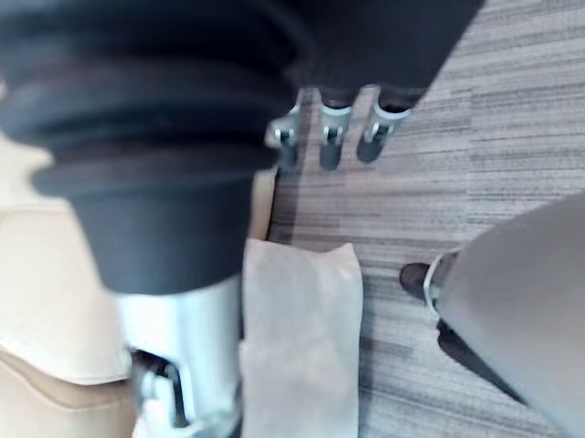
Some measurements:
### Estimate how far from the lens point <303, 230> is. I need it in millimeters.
approx. 641mm

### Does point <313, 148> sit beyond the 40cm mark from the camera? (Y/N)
Y

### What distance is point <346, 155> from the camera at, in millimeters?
approx. 640mm

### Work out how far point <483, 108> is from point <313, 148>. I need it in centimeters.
approx. 35.2cm

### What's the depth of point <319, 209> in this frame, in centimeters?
approx. 63.5cm

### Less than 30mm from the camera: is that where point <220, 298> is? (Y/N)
N

